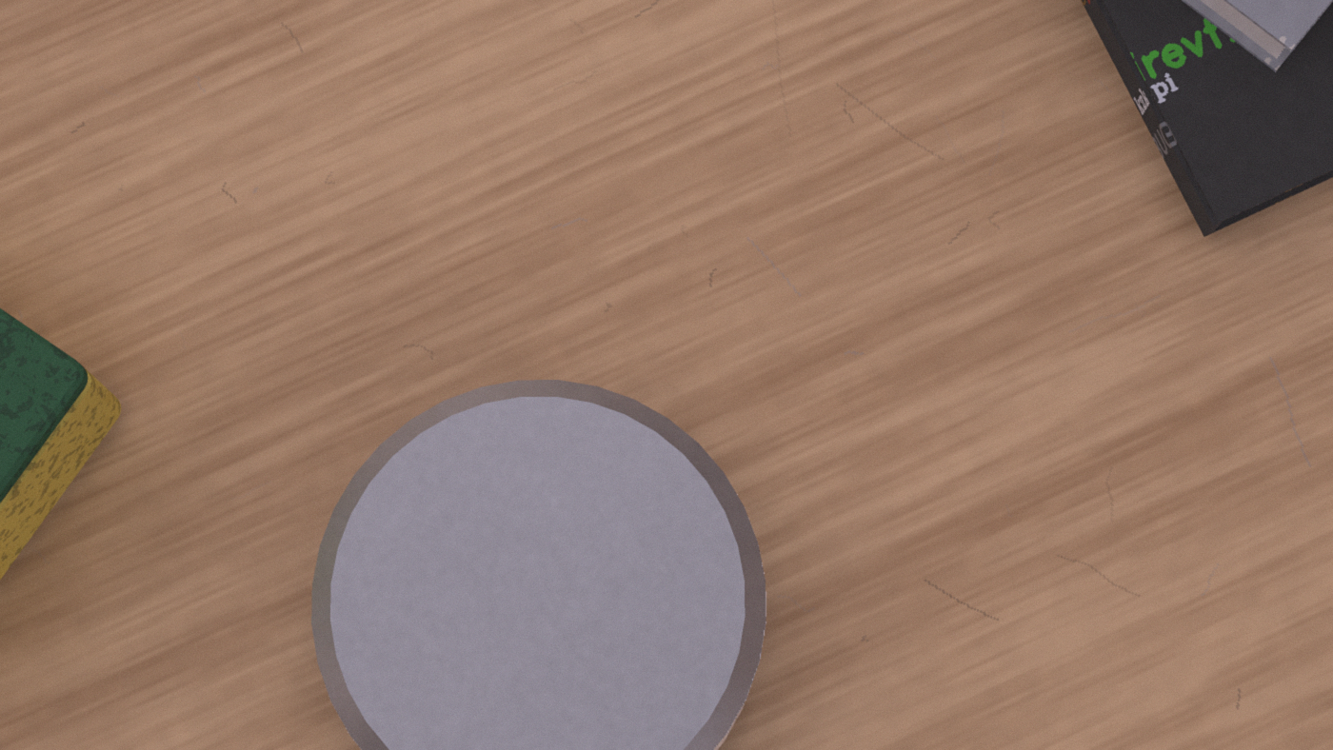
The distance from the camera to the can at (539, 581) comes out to 50.9 cm.
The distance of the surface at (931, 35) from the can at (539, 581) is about 14.5 cm.
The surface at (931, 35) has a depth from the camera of 56.6 cm.
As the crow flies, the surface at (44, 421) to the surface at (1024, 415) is 19.2 cm.
